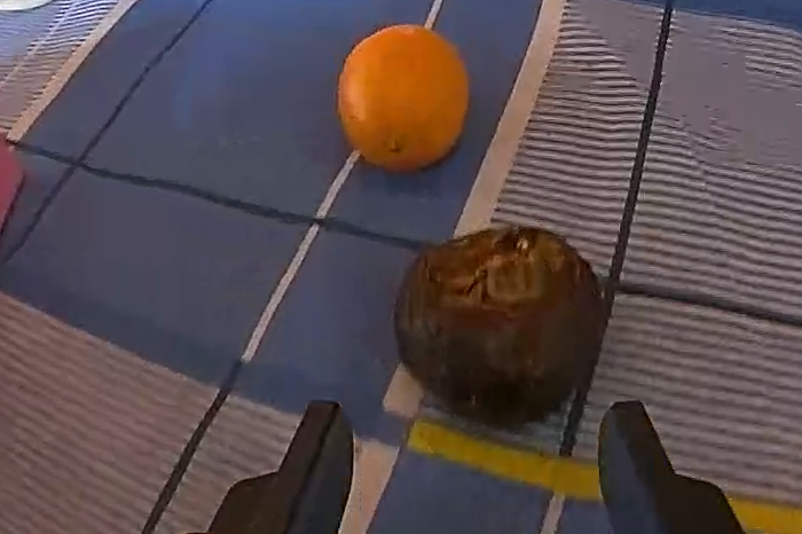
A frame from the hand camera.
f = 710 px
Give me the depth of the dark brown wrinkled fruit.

Around 13.8 centimeters.

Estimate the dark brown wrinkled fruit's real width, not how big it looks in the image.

Around 4.2 centimeters.

